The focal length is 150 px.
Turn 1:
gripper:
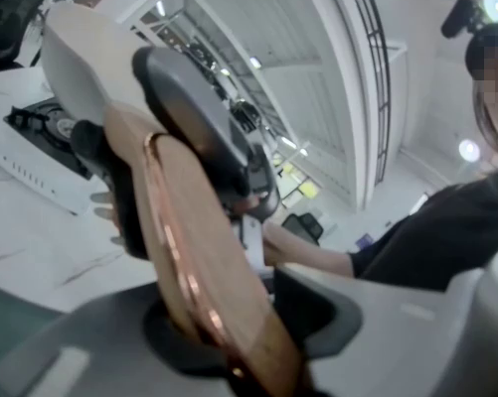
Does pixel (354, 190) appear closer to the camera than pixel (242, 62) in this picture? nope
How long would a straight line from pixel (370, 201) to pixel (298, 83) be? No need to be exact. Straight line: 3.7 m.
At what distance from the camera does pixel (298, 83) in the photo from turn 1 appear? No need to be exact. About 2.2 m.
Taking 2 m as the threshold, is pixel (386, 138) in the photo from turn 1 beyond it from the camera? yep
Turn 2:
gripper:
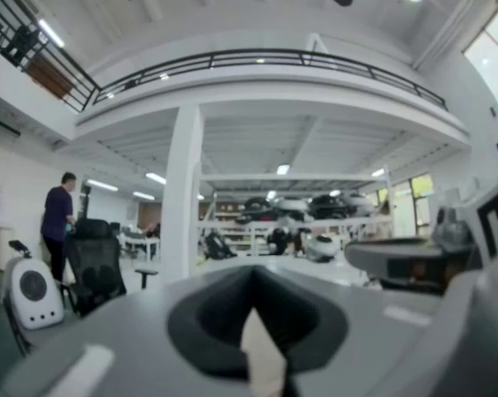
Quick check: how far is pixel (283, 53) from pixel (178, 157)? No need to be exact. Approximately 2.1 m.
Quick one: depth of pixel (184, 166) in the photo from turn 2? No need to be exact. Looks like 1.2 m.
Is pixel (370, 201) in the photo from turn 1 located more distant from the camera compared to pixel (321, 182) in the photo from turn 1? nope
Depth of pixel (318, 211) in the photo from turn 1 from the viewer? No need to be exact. I'd estimate 4.2 m.
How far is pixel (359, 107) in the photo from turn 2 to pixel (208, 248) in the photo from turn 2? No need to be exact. Somewhere around 2.3 m.
